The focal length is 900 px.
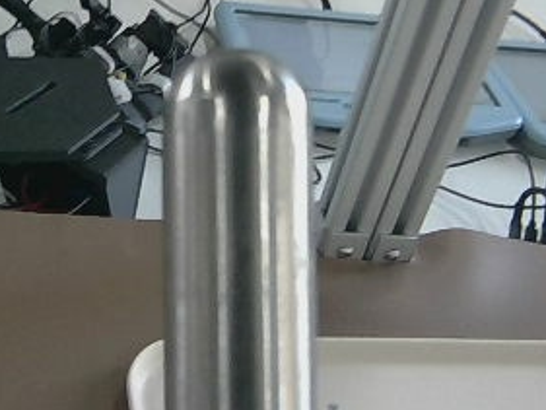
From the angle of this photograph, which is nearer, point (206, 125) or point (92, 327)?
point (206, 125)

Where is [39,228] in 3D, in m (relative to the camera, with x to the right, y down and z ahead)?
(-0.158, 0.016, 0.608)

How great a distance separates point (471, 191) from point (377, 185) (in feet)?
1.236

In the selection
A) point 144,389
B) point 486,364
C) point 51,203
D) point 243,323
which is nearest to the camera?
point 243,323

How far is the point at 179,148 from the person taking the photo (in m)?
0.111

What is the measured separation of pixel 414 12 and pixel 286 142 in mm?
415

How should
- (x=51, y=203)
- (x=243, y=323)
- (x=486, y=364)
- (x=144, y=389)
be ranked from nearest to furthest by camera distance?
(x=243, y=323) → (x=144, y=389) → (x=486, y=364) → (x=51, y=203)

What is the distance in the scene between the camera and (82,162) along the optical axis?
657 millimetres

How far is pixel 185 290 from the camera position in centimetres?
10.9

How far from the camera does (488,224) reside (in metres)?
0.897

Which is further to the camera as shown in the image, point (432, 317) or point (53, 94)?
point (53, 94)

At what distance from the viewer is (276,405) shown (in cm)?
10.7

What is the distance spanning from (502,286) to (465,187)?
0.268 meters

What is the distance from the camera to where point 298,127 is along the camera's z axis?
0.113 m

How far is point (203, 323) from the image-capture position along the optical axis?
0.108m

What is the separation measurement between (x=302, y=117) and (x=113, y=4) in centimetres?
96.5

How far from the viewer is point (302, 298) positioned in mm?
111

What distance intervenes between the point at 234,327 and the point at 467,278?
591 mm

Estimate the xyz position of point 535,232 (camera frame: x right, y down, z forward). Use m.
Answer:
(0.243, 0.024, 0.884)

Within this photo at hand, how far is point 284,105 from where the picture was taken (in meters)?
0.111

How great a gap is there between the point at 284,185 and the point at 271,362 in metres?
0.021

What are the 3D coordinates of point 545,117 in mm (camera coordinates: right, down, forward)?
(306, -101, 1057)
